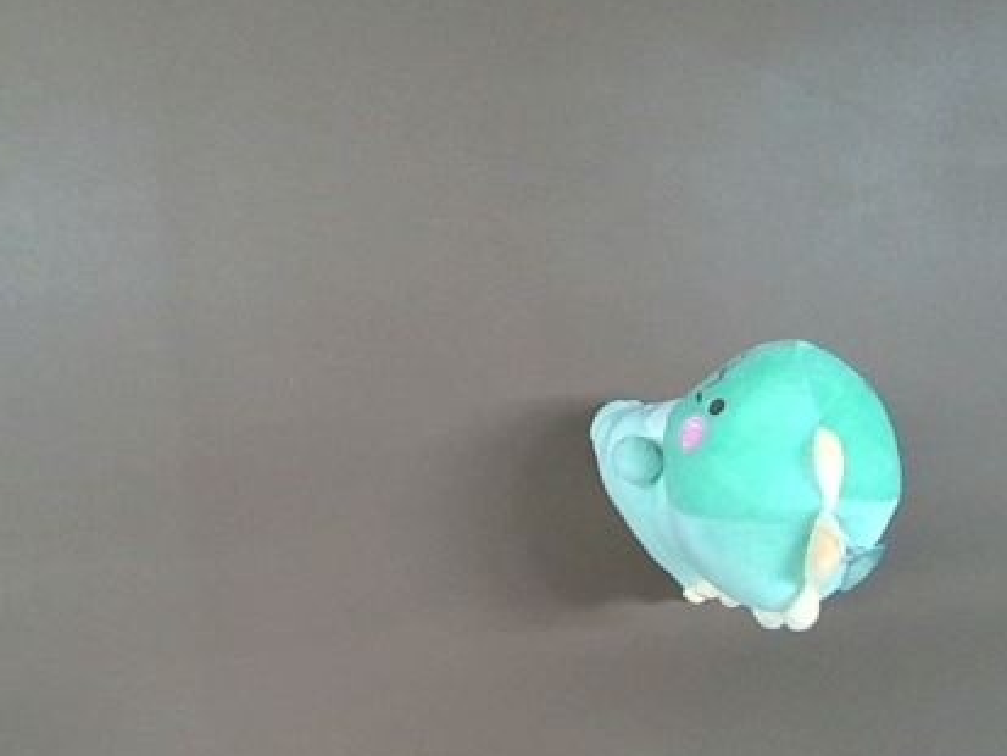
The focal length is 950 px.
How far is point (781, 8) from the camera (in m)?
0.542
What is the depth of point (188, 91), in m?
0.545
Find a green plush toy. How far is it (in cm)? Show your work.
Location: (757, 484)
Edge pixels: (717, 373), (812, 624)
Size in pixels = sqrt((812 - 717)**2 + (624 - 373)**2) = 268 px
Physical size ~ 12.3 cm
Depth = focal length * physical size / size in pixels = 950 * 12.3 / 268 = 43.6 cm
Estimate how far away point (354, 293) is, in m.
0.566
